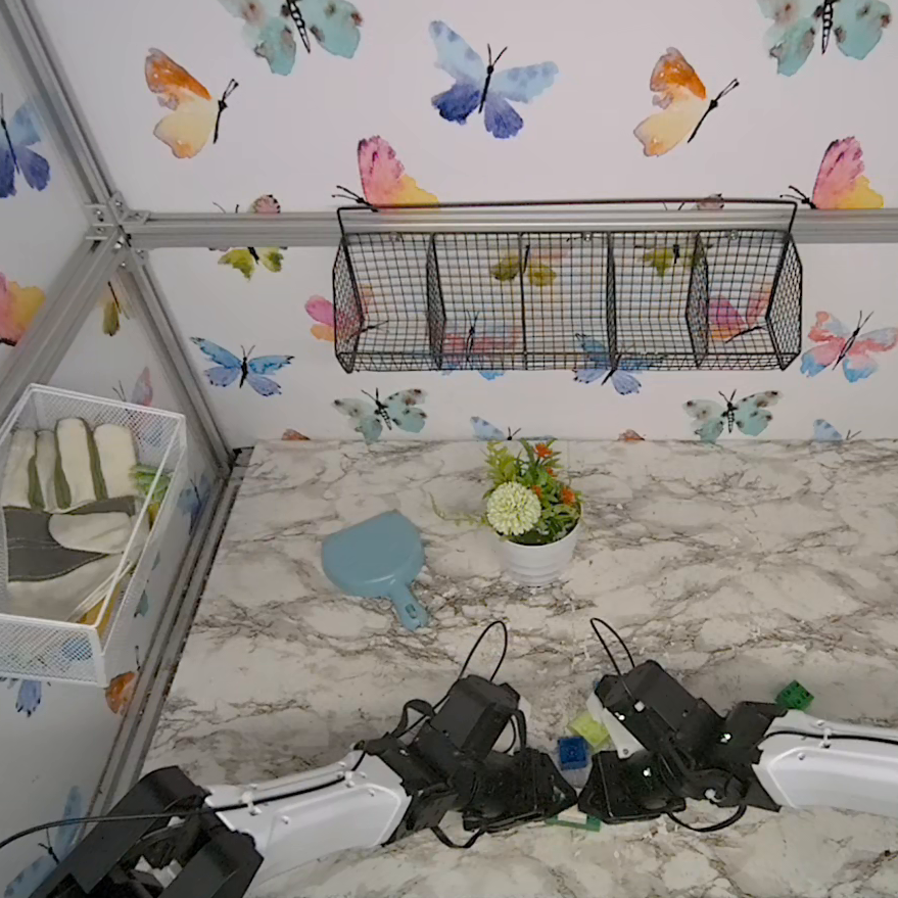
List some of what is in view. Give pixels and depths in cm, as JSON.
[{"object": "artificial green plant", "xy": [526, 500], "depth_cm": 93.3}, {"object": "white wire basket", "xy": [88, 489], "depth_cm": 79.4}, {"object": "grey white work glove", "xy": [77, 520], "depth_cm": 76.7}, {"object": "white plant pot", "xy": [533, 564], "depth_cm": 103.4}]
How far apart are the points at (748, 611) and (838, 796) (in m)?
0.500
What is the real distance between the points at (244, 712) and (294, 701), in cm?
6.1
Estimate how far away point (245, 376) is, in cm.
115.7
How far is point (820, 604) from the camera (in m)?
1.060
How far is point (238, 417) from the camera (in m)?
1.219
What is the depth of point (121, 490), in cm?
80.2
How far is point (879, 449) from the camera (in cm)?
125.3
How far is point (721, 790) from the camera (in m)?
0.627
